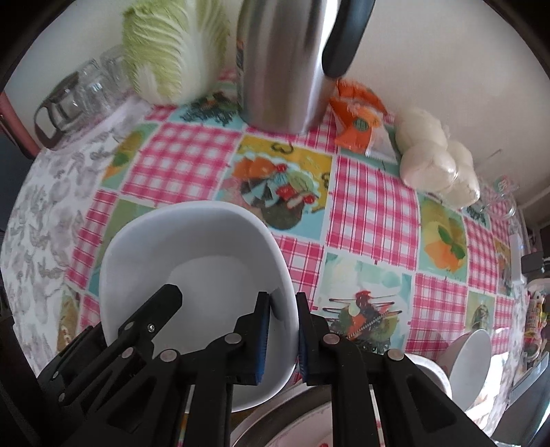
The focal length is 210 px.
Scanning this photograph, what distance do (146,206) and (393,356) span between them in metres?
0.24

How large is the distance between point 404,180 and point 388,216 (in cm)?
6.3

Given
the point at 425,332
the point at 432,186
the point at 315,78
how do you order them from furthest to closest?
the point at 432,186 > the point at 425,332 > the point at 315,78

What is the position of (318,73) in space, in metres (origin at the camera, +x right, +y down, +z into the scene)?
(0.041, -0.175, 0.163)

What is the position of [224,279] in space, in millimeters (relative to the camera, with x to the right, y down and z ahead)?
(-39, 26, 146)

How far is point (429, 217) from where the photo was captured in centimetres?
23.3

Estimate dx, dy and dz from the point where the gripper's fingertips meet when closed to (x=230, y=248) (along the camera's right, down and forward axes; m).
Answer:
(-0.032, -0.033, 0.004)

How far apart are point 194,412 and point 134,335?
0.203ft

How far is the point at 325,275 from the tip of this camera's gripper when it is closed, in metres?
0.08

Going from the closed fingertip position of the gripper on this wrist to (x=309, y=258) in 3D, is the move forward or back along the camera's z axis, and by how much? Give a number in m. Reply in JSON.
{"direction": "forward", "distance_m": 0.072}

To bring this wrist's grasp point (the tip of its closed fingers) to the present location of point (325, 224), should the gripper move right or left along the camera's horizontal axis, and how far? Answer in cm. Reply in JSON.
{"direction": "right", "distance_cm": 4.6}

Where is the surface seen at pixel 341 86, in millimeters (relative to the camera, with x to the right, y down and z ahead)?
(92, -229, 237)

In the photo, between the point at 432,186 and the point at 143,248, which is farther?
the point at 432,186

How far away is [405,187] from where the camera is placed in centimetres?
24.4

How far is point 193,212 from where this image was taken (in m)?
0.10

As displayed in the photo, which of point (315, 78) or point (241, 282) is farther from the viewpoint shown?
point (315, 78)

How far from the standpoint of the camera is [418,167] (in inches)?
7.99

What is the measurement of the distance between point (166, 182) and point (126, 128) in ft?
0.51

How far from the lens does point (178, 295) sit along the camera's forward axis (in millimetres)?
125

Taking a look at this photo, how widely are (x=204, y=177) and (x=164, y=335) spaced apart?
0.16m

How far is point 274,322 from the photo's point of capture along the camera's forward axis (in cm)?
10.1

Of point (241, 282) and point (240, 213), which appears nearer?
point (240, 213)

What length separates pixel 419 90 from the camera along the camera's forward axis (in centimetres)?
25.4

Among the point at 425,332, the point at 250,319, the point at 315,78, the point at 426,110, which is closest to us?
the point at 250,319

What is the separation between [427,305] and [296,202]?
0.20 meters

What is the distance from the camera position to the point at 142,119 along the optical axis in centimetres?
23.2

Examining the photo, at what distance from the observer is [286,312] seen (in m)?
0.09
